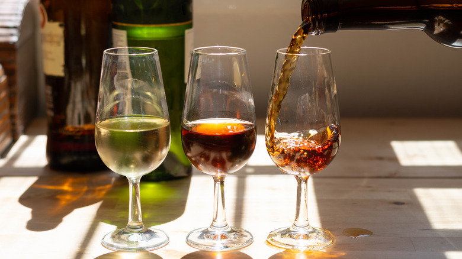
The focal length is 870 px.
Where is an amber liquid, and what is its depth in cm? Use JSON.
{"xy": [284, 80], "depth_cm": 66.2}
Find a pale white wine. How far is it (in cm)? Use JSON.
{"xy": [132, 143], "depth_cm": 65.9}
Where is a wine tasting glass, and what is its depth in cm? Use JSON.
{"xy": [132, 134], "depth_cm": 65.9}
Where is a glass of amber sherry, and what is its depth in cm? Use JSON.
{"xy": [219, 133], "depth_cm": 66.1}
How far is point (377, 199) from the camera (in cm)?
77.8
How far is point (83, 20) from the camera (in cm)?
82.5
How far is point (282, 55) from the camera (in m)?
0.656
